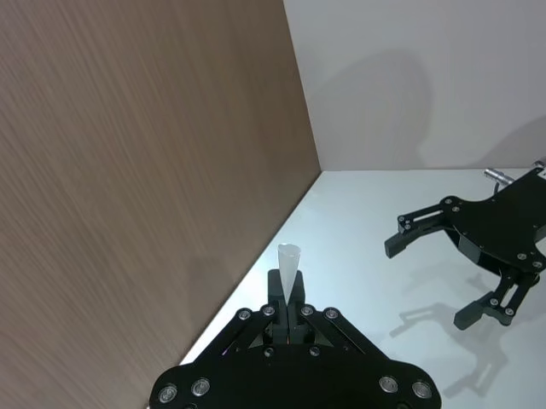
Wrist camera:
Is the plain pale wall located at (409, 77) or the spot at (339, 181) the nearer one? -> the plain pale wall located at (409, 77)
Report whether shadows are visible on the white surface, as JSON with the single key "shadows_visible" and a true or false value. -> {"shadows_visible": true}
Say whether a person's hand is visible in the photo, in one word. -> No
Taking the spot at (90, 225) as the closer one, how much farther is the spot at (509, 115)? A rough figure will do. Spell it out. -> twenty-five centimetres
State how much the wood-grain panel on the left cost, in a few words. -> Can't tell from the photo.
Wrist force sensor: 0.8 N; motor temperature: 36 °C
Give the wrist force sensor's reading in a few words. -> 0.8 N
